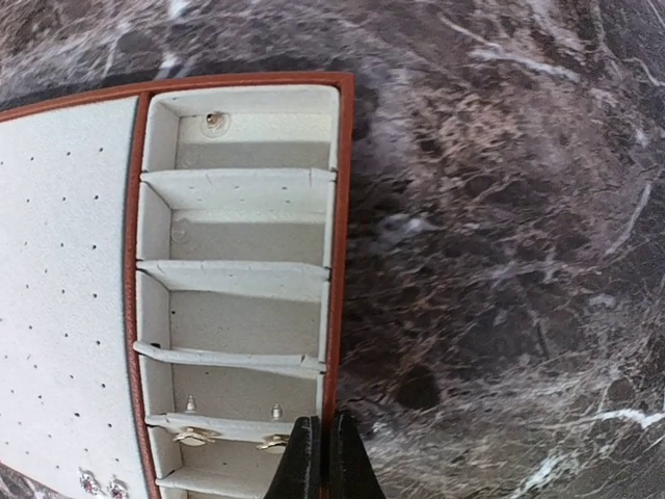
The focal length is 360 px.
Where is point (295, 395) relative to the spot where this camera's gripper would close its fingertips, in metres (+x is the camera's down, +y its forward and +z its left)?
(-0.006, 0.012, 0.009)

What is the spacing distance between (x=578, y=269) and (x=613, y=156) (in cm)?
4.9

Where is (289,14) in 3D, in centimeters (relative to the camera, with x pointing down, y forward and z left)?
(-8.4, 10.8, 1.2)

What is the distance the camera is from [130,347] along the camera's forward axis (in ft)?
0.306

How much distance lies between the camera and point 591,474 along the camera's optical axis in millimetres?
111

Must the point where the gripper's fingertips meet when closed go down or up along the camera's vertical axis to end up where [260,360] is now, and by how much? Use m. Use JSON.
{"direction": "up", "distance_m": 0.022}

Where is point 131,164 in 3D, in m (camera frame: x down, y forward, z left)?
(-0.025, 0.092, 0.056)

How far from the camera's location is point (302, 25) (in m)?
0.108

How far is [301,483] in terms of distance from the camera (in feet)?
0.205

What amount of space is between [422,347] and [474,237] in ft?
0.131

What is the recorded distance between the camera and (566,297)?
0.109 m

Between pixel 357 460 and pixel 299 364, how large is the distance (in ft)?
0.106

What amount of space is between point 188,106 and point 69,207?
5.0 cm

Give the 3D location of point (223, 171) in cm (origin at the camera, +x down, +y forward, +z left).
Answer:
(-2.1, 9.0, 2.6)

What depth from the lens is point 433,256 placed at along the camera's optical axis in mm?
110

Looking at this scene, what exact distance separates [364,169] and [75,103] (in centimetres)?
10.1

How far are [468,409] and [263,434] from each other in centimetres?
7.2

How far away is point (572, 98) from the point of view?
0.105m

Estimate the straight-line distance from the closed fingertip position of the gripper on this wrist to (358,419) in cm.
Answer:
2.4

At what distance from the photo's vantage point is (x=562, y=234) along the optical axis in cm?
10.8

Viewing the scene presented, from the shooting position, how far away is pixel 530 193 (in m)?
0.108

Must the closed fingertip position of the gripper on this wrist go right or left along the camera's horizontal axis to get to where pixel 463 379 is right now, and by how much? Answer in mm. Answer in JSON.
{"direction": "right", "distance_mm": 49}
